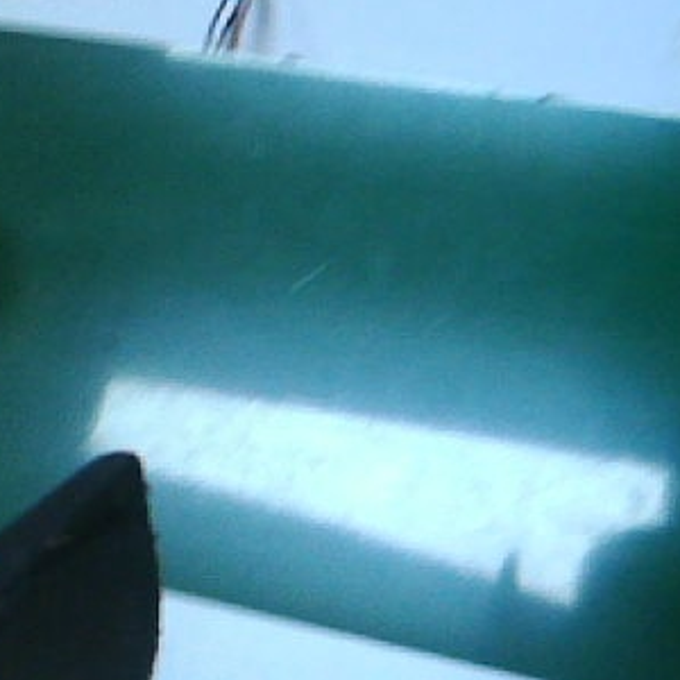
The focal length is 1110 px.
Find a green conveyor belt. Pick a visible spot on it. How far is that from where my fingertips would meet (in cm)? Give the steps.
Where the fingertips would meet: at (531, 524), depth ~ 11.7 cm
Green conveyor belt: at (517, 386), depth ~ 27.5 cm
Forward = object depth - fingertip depth = 27.5 - 11.7 = 15.8 cm
Right of the fingertips ~ 0.1 cm
Down from the fingertips ~ 1.0 cm
Straight-line distance = sqrt(forward**2 + right**2 + down**2) = sqrt(15.8**2 + 0.1**2 + 1.0**2) = 15.8 cm
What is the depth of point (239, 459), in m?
0.279
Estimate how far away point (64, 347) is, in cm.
29.4
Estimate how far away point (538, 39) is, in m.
0.379
